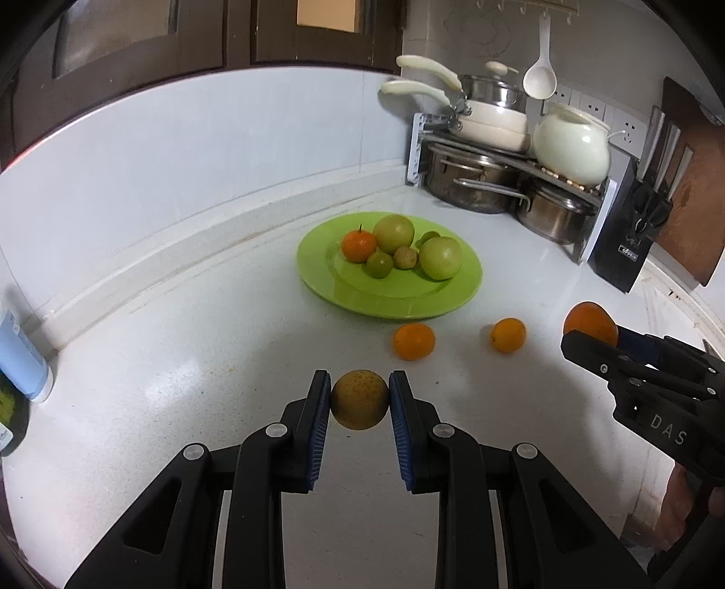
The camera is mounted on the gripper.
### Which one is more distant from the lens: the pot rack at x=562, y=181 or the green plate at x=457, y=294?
The pot rack is further away.

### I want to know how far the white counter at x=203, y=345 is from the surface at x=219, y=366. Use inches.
My estimate is 1.4 inches.

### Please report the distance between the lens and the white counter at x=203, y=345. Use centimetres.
23.4 centimetres from the camera.

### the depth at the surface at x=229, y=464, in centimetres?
Somewhere near 6.3 centimetres.

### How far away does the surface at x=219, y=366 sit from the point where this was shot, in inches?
Estimated at 8.6 inches.

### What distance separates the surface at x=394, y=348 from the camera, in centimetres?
Its depth is about 22.8 centimetres.

